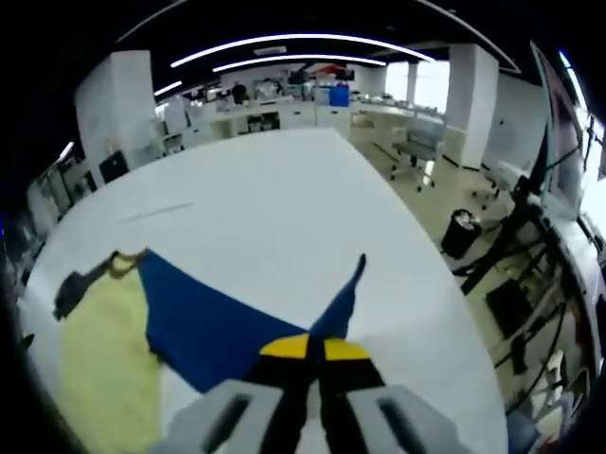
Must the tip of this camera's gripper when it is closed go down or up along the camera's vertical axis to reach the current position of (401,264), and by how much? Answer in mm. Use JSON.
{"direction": "up", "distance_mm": 28}

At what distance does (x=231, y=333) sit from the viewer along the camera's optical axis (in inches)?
7.36

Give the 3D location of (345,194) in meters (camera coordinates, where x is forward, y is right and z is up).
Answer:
(0.366, 0.064, 0.093)

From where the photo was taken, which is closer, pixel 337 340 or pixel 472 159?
pixel 337 340

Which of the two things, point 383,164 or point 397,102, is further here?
point 397,102

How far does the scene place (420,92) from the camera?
320.4 centimetres

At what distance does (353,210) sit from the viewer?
32.8cm

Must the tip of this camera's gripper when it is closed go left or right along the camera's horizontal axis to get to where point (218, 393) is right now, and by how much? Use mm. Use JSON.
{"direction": "left", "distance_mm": 43}

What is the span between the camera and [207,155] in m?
0.640

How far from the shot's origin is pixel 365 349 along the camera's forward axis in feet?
0.561

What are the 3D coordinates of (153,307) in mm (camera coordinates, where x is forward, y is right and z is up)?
(198, -214, -88)

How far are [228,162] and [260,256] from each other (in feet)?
1.443

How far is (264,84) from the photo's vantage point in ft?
13.116

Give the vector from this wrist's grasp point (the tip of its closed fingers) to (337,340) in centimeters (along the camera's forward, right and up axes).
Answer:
(-2.6, 0.3, 0.1)

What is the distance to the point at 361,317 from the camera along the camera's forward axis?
197 millimetres

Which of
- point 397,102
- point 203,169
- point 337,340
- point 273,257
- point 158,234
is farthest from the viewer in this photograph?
point 397,102

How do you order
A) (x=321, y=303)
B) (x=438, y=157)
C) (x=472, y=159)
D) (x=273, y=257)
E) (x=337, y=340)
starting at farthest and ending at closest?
(x=472, y=159) → (x=438, y=157) → (x=273, y=257) → (x=321, y=303) → (x=337, y=340)

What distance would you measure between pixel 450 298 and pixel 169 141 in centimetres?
333.4

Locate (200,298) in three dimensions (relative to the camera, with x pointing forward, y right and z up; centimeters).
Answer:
(21.7, -14.0, -6.9)

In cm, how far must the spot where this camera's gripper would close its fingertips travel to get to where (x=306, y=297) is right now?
9.3

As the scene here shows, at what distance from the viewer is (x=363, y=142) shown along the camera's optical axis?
3.116 meters

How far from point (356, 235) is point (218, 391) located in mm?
262

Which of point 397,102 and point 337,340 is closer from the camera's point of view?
point 337,340

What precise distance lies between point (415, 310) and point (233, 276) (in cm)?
22.7

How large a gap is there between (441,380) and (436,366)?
0.018 meters

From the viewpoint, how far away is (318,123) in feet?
6.285

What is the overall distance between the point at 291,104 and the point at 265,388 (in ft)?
8.318
